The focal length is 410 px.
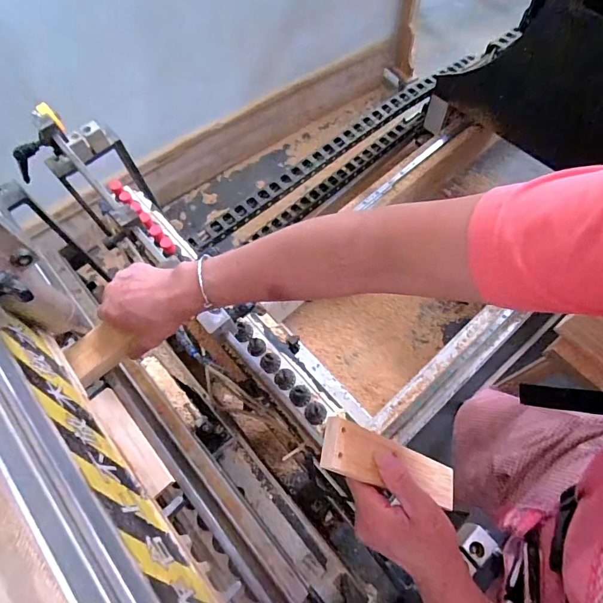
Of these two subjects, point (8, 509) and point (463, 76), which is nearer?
point (8, 509)

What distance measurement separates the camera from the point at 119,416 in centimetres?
45.2

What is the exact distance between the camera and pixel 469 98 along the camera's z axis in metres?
1.428

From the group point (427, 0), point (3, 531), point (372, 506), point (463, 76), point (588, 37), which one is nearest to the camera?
point (3, 531)

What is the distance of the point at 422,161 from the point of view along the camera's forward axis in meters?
1.415

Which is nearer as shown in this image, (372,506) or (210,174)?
(372,506)

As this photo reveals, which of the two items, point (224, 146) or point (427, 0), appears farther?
point (427, 0)

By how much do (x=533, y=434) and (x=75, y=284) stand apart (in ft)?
2.477

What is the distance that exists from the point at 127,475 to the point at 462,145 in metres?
1.497

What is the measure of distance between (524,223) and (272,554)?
1.623 feet

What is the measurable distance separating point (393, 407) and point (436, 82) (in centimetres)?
119.4

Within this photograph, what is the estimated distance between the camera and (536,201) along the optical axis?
254mm

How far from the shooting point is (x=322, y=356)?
1426 millimetres

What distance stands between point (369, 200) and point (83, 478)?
1220mm

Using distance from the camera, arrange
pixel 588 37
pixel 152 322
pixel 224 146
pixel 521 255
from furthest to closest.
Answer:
pixel 224 146 → pixel 588 37 → pixel 152 322 → pixel 521 255

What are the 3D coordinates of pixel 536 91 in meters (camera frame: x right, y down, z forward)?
(0.698, -0.624, 1.219)

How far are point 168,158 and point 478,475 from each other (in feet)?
4.775

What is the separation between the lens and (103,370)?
46.0 centimetres

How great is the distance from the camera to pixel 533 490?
0.485 m

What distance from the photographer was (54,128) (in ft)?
2.023

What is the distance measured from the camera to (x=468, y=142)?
147.8 centimetres

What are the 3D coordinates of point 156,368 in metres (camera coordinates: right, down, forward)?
(-0.236, 0.110, 0.668)

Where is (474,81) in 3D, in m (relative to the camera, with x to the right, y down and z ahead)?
(0.583, -0.742, 1.384)
